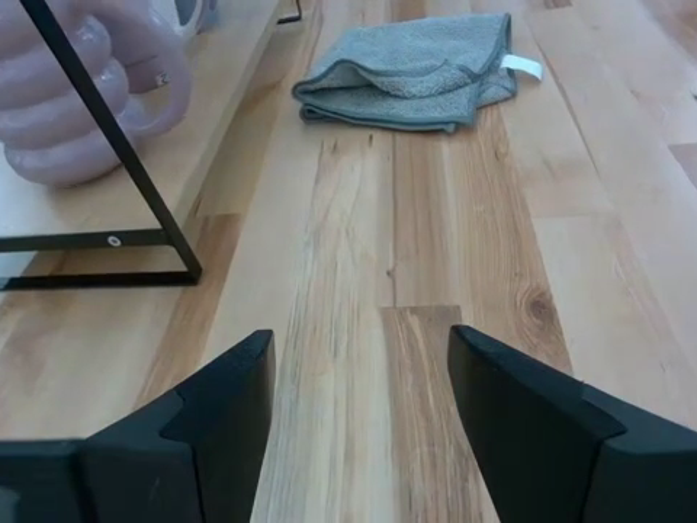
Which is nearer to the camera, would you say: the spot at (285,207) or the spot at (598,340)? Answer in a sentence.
The nearer one is the spot at (598,340).
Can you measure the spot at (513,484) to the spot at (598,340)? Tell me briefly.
Best guess: 16.1 cm.
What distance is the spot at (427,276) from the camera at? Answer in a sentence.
It's 25.6 cm away.
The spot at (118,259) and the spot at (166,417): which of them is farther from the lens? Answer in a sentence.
It would be the spot at (118,259).
